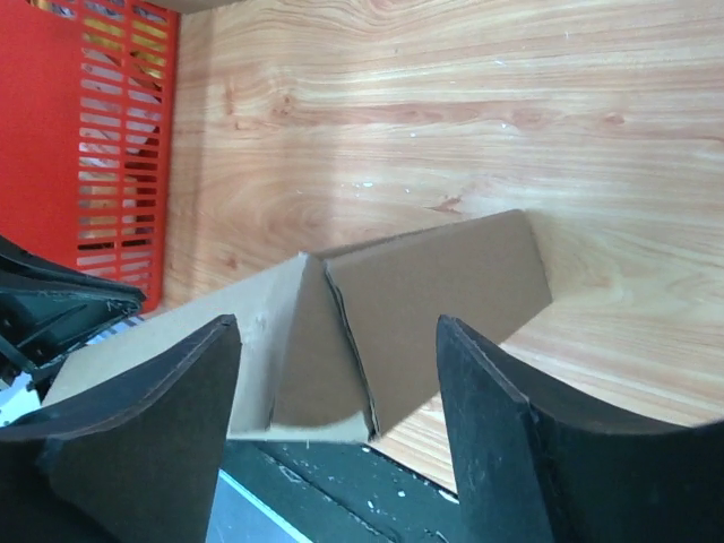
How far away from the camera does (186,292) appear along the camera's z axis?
22.67 inches

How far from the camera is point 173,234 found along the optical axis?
585 mm

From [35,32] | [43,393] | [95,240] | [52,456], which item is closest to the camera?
[52,456]

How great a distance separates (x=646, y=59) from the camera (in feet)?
0.855

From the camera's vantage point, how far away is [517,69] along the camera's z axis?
11.97 inches

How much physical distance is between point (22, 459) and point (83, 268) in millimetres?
539

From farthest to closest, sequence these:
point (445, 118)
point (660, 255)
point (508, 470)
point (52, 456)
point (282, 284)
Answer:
point (445, 118), point (660, 255), point (282, 284), point (508, 470), point (52, 456)

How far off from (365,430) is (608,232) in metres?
0.198

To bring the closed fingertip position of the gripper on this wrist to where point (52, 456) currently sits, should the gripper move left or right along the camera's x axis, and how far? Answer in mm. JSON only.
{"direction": "left", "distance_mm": 21}

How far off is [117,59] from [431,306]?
1.572ft

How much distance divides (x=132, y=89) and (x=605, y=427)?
1.894 feet

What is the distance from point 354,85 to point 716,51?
234mm

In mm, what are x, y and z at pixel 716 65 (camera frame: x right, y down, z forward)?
(172, -101, 243)

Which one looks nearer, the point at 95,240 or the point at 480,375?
the point at 480,375

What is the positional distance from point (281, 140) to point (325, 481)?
31.4 cm

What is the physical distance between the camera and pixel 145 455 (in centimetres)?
7.7

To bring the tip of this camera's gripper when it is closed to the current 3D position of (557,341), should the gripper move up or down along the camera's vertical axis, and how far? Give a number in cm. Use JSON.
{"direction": "down", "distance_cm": 2.5}

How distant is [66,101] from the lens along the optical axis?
1.516ft

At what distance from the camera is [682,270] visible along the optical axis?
257 millimetres

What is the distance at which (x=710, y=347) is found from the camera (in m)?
0.252

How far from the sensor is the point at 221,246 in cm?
52.3

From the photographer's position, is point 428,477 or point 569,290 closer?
point 569,290

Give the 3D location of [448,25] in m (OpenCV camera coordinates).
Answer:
(0.059, -0.168, 0.332)

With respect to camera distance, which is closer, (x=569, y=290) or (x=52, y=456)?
(x=52, y=456)

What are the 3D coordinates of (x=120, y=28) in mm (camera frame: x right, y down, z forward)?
(-253, -255, 491)

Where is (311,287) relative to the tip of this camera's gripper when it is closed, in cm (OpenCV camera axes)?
(-0.2, -1.2, 0.6)

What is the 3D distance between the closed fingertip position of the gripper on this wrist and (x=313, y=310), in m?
0.006
